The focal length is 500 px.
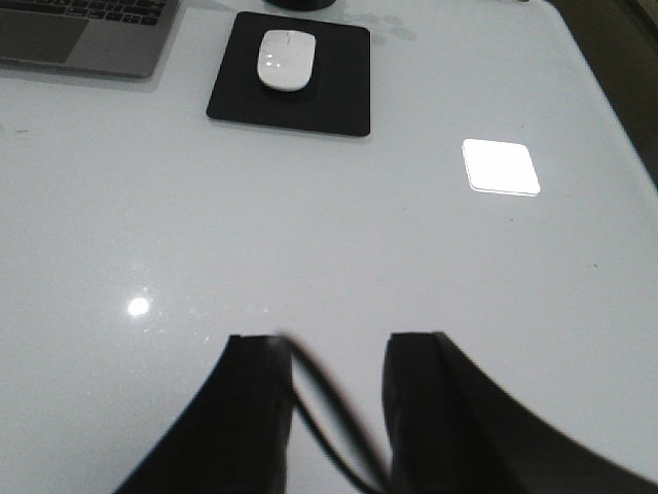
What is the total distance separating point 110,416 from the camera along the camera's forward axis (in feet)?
1.032

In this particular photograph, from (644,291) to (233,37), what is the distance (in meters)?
0.494

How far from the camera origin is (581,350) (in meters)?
0.383

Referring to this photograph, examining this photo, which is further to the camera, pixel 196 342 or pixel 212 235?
pixel 212 235

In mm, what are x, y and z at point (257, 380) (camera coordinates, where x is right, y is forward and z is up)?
(-12, 93, -26)

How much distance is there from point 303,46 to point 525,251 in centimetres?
31.8

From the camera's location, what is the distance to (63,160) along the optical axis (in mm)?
443

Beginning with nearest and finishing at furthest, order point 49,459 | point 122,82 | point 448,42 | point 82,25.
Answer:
point 49,459, point 122,82, point 82,25, point 448,42

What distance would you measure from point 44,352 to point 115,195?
143 millimetres

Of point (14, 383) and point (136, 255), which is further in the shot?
point (136, 255)

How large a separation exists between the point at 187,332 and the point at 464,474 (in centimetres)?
30.6

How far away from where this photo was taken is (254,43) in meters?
0.591

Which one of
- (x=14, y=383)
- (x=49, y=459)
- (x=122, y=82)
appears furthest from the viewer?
(x=122, y=82)

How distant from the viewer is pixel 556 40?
26.82 inches

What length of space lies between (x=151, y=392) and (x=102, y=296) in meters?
0.084

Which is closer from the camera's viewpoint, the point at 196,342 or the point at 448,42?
the point at 196,342

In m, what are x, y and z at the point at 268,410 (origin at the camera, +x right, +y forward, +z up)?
(-0.009, 0.085, -0.029)

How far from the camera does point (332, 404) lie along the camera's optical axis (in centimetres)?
33.5

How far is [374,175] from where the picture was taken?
1.564ft

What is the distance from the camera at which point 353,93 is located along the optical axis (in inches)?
21.72

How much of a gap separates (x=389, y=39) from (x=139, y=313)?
457mm

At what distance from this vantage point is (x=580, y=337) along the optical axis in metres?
0.391

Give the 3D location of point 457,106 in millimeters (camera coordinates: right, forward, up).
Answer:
(145, 562, 142)
